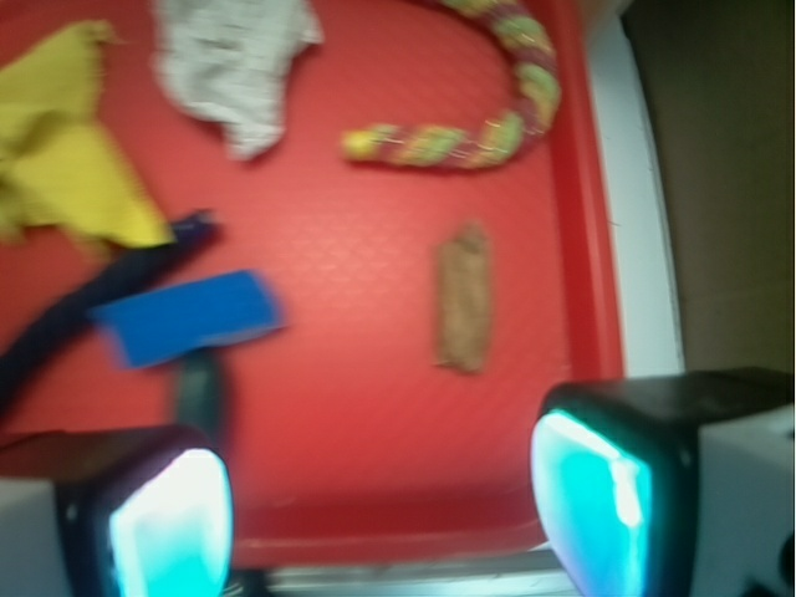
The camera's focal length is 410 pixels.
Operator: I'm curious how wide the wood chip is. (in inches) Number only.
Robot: 1.0
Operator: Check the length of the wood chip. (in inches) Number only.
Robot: 2.6
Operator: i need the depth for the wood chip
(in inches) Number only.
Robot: 7.2
